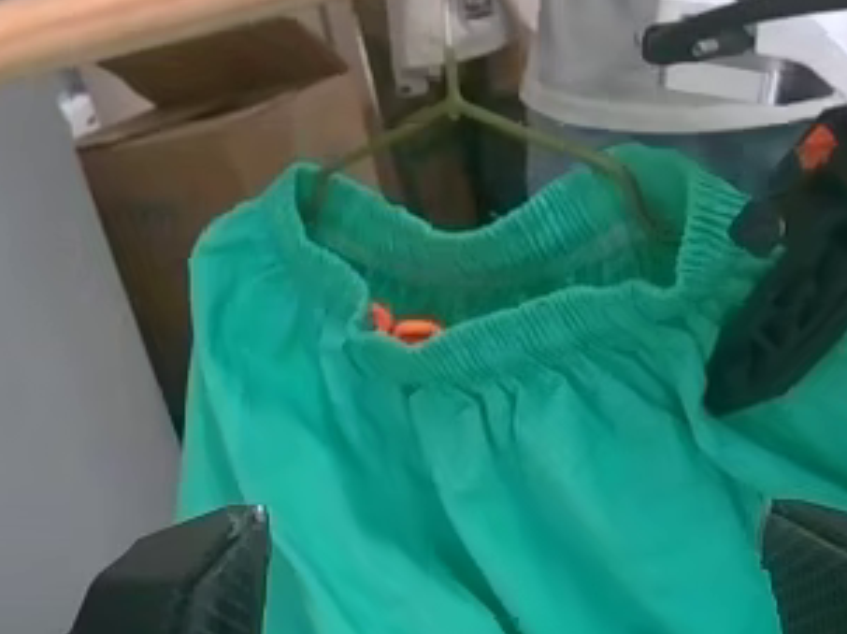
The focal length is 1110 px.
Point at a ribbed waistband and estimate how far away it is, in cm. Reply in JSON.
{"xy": [601, 262], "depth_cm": 38.7}
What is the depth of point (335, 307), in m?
0.39
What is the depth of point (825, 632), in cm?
9.3
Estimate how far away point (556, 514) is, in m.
0.36
